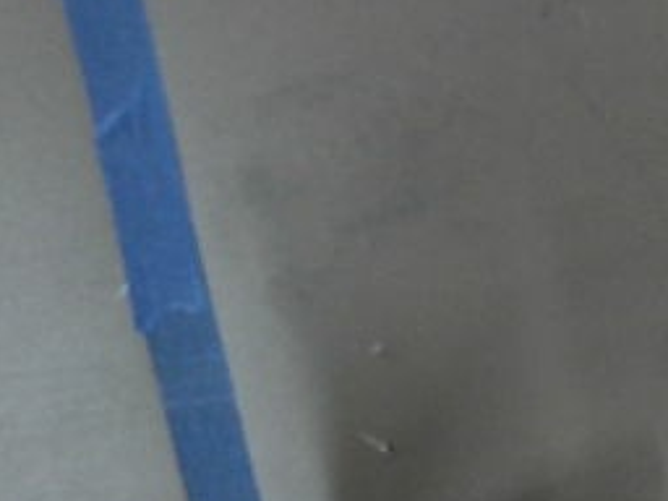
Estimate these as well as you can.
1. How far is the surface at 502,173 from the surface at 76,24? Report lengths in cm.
5.7 cm
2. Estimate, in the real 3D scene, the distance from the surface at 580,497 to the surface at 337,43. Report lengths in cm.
7.0 cm
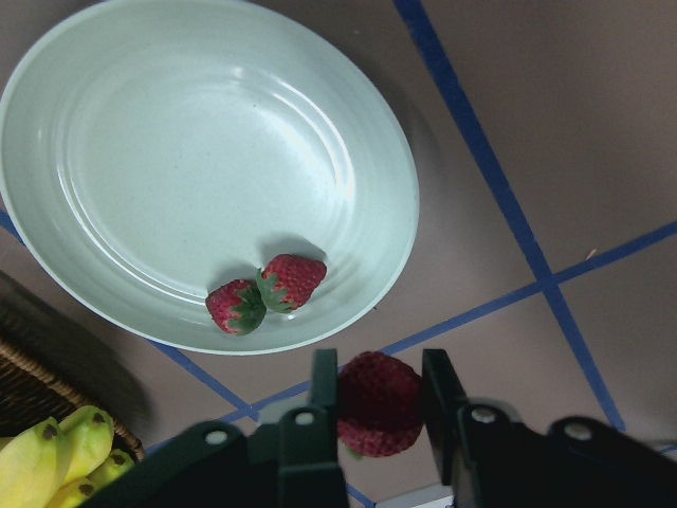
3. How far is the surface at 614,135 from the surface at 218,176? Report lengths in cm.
19.7 cm
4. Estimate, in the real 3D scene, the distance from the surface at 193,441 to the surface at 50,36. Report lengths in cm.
16.9 cm
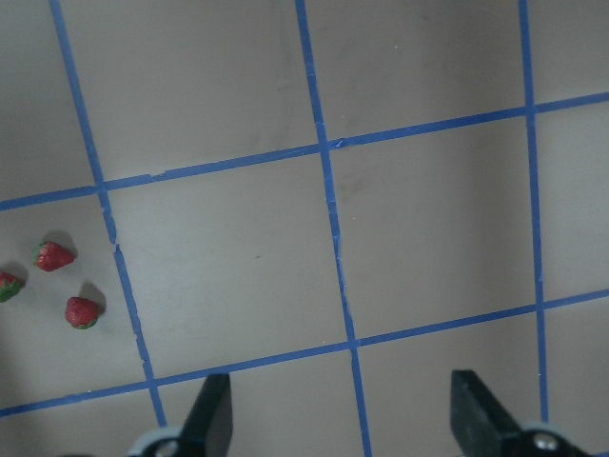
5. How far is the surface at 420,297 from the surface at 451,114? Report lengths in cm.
21.4 cm
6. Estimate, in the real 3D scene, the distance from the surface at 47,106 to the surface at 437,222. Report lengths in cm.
43.8 cm
